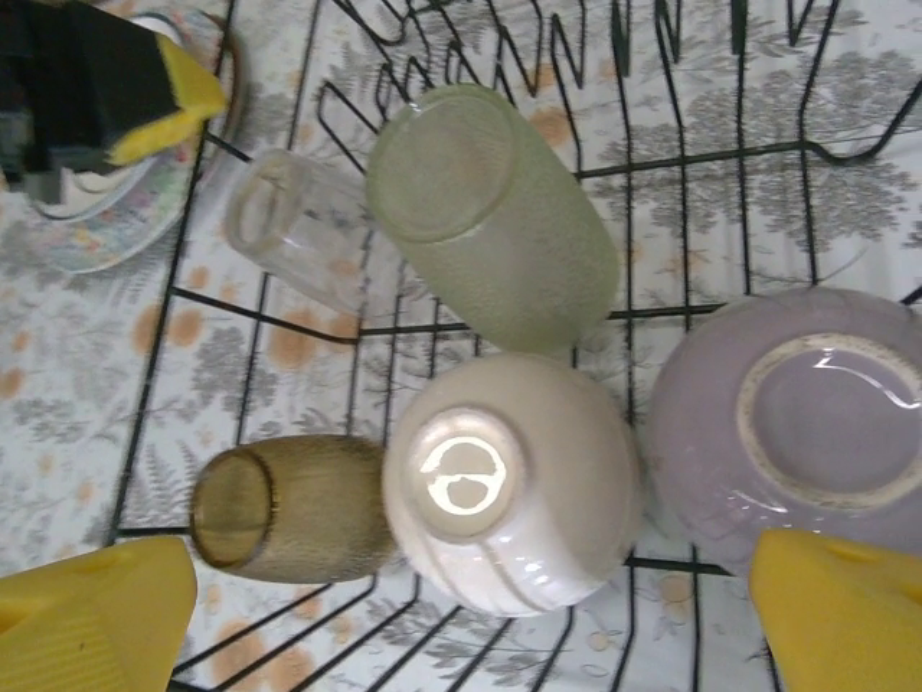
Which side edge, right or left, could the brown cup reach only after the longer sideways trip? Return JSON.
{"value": "right"}
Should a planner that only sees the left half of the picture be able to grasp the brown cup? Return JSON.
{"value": "yes"}
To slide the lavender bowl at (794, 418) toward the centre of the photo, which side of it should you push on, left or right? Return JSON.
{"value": "right"}
